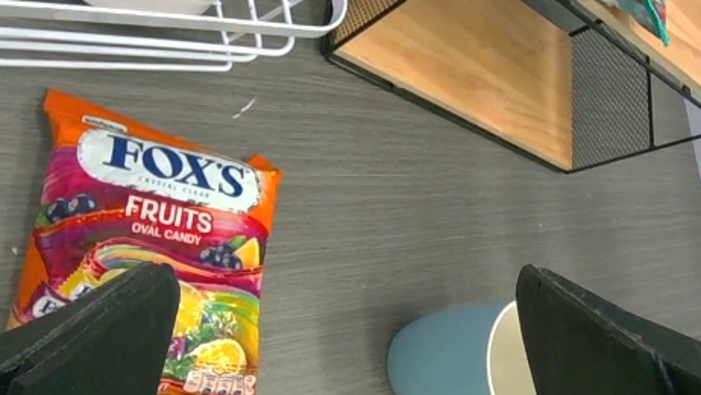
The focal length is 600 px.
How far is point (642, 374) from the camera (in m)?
0.085
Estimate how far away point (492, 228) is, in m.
0.514
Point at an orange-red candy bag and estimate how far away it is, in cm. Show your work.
Location: (135, 195)
Edges: (31, 232), (261, 269)
Size in the image = √((261 - 31)² + (269 - 232)²) = 233 px
True size ≈ 11.4 cm
Depth = focal length × true size / size in the image = 600 × 11.4 / 233 = 29.4 cm
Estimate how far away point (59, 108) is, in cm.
30.7
